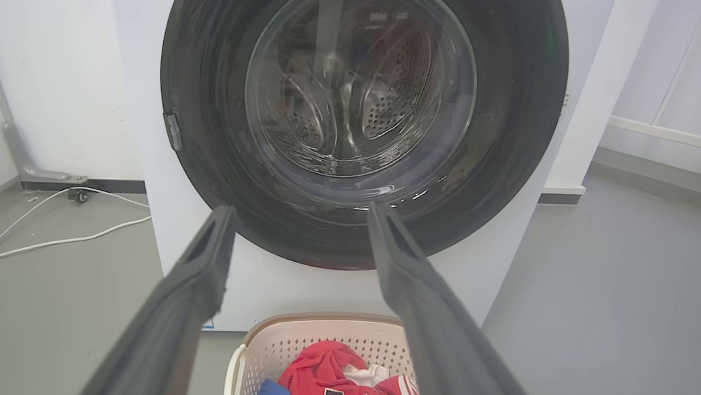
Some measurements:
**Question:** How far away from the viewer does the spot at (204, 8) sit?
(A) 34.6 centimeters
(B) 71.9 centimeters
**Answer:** (A) 34.6 centimeters

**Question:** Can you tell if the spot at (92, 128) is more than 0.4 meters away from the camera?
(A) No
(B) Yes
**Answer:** (B) Yes

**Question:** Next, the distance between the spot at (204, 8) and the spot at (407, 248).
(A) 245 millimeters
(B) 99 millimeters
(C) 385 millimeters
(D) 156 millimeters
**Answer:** (C) 385 millimeters

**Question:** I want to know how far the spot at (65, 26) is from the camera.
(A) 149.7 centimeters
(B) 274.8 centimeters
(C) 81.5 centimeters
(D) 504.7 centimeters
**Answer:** (C) 81.5 centimeters

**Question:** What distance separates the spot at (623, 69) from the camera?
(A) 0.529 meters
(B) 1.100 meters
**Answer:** (B) 1.100 meters

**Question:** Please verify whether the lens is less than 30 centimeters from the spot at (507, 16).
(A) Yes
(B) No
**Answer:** (B) No

